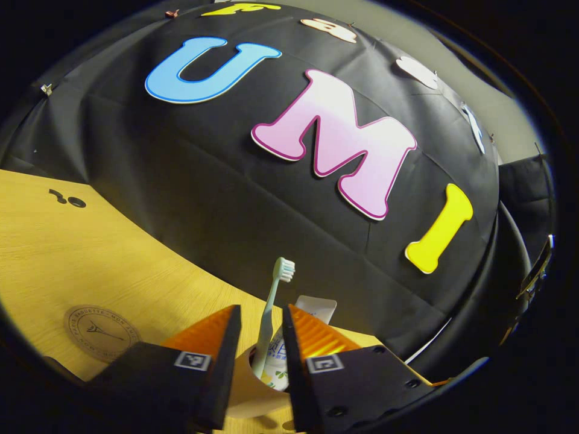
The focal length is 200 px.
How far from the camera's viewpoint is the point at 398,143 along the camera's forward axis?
41.8 cm

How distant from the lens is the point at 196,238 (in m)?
0.394

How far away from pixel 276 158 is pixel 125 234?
0.384 m

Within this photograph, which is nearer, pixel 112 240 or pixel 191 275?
pixel 112 240

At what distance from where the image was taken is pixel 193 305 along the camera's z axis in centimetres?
26.5

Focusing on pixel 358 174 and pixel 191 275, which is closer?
pixel 191 275

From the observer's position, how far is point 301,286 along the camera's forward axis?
1.415 feet

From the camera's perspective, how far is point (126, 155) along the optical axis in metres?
0.325

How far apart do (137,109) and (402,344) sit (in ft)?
4.094

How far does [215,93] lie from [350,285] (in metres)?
0.605

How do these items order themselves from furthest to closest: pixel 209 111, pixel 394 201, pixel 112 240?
1. pixel 394 201
2. pixel 209 111
3. pixel 112 240

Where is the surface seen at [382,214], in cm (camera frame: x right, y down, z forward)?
(22.2, -0.7, 42.5)

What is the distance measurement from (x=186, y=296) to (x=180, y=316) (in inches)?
2.59

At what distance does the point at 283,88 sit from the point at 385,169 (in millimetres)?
319

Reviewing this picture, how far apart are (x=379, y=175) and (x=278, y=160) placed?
0.240m

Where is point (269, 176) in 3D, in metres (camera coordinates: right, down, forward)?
(-0.038, -0.093, 0.379)

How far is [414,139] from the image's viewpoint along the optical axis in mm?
427

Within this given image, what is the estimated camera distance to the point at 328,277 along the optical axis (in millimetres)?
427

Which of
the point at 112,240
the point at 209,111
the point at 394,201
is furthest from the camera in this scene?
the point at 394,201

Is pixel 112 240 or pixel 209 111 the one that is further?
pixel 209 111

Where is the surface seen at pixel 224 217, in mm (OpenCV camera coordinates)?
(-136, 2, 386)

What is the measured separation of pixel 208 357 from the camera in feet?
0.187

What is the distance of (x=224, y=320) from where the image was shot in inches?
4.05
